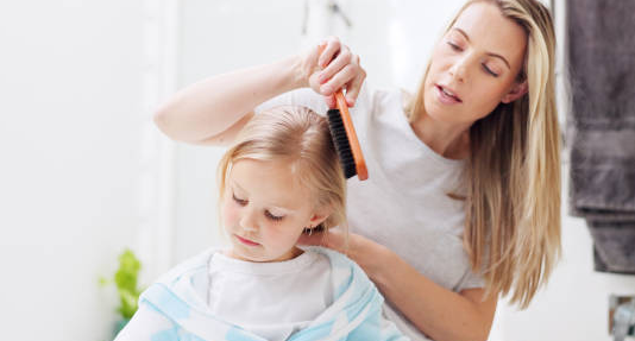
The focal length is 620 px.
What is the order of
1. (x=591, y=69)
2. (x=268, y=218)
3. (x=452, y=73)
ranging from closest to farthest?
(x=268, y=218), (x=452, y=73), (x=591, y=69)

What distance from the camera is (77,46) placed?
1.49 m

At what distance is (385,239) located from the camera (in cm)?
109

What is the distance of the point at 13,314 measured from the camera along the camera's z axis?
4.14 feet

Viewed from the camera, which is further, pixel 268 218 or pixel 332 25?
pixel 332 25

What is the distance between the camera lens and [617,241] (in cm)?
130

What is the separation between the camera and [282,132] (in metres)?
0.81

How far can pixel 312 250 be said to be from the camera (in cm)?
91

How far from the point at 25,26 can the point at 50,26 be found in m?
0.10

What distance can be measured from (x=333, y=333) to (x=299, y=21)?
4.52 feet

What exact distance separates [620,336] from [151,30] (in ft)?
4.95

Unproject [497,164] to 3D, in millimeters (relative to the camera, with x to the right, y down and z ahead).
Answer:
(335, -11, 1166)

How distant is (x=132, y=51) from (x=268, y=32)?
44cm

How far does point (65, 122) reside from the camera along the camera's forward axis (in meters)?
1.44

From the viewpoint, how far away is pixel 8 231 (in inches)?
48.2

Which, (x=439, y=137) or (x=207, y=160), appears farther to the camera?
(x=207, y=160)

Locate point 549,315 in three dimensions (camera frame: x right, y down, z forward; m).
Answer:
(0.55, 0.34, 1.47)

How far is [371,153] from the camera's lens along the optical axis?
108cm

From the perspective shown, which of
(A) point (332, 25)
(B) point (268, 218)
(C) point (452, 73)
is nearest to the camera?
(B) point (268, 218)

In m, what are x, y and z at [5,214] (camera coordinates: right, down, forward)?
(-0.62, 0.09, 1.21)

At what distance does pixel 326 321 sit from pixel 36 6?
0.97m

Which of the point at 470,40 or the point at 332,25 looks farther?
the point at 332,25

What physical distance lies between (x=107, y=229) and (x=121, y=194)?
0.12 meters
